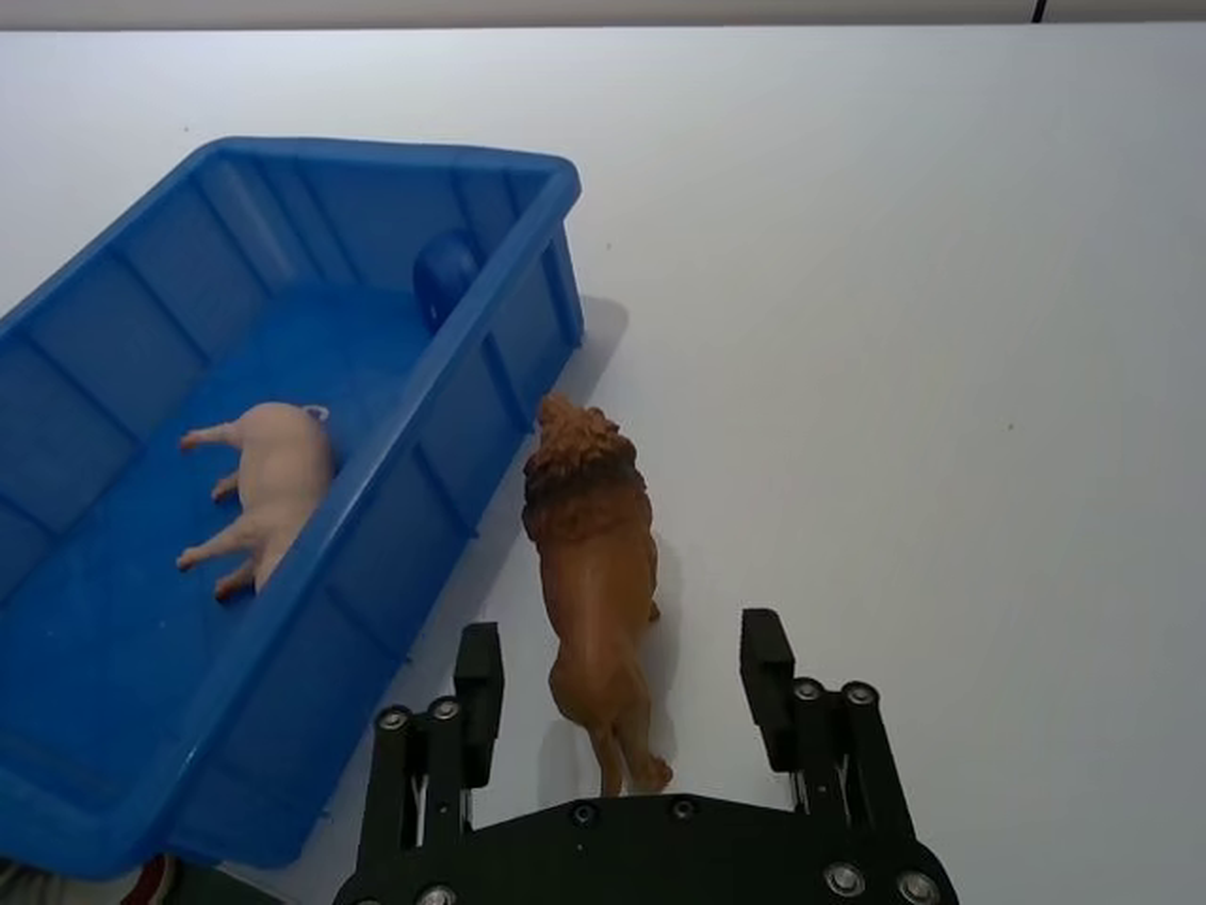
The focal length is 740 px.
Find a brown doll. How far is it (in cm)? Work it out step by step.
Location: (598, 568)
Endpoints: (546, 601), (656, 586)
Apparent size = sqrt((656 - 546)^2 + (601 - 586)^2) = 111 px
Physical size: about 2.9 cm
Distance = focal length * physical size / apparent size = 740 * 2.9 / 111 = 19.3 cm
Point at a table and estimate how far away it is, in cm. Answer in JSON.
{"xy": [905, 283], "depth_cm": 29.9}
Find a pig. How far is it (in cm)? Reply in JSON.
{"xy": [266, 487], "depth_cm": 24.3}
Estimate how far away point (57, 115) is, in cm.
54.5
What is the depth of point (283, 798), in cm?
18.9
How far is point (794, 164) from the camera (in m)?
0.359
